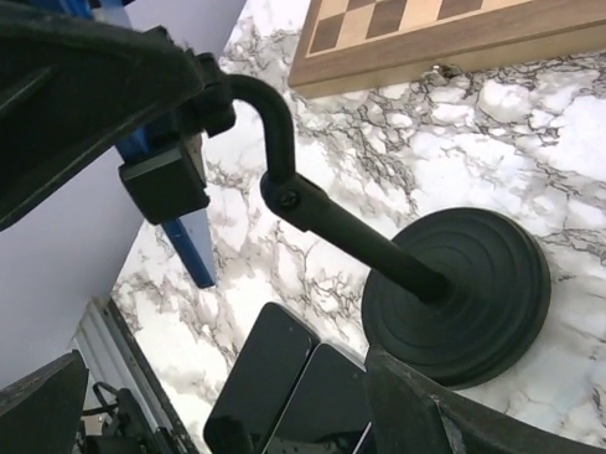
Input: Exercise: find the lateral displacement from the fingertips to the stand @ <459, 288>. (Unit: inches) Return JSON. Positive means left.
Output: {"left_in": -5.1}
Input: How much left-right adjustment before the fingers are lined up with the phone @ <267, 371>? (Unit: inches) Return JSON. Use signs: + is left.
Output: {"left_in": -1.0}
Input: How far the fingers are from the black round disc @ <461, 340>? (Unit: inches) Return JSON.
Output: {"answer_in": 7.0}
